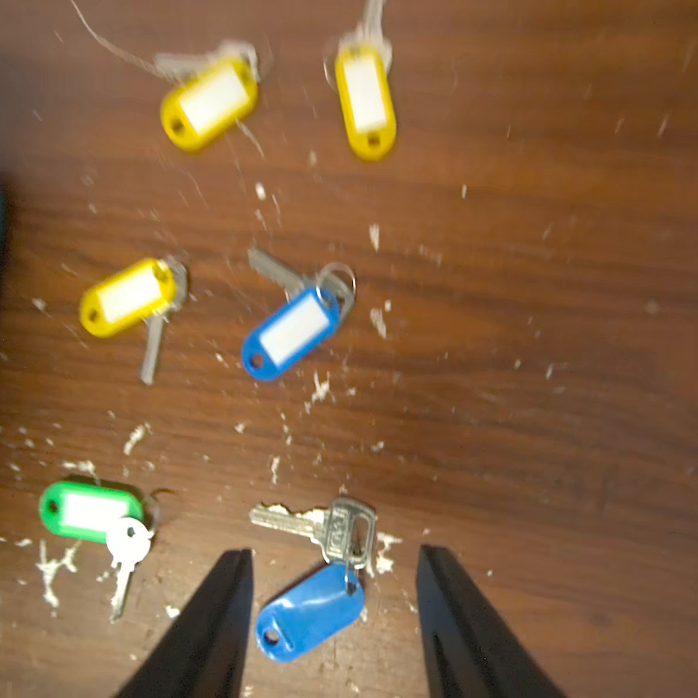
If you scanned the image starting at its right edge, which would you reach last, the yellow-tagged key at x=202, y=107 or the green-tagged key at x=81, y=509?
the green-tagged key
Using the usual image convention with the origin at the top-left corner, which has a smaller row index: the yellow-tagged key at x=202, y=107 or the blue-tagged key at x=319, y=606?
the yellow-tagged key
If you scatter-plot the objects' pixel coordinates on matplotlib's default y-up axes without inverting them, which of the yellow-tagged key at x=202, y=107 or the green-tagged key at x=81, y=509 is plotted lower?
the yellow-tagged key
After mirroring the image left-to-right, would the yellow-tagged key at x=202, y=107 sit to the right or left of the blue-tagged key at x=319, y=606?
right
To guide a person at the camera from the blue-tagged key at x=319, y=606 to the green-tagged key at x=81, y=509, do I say go right or left?
left
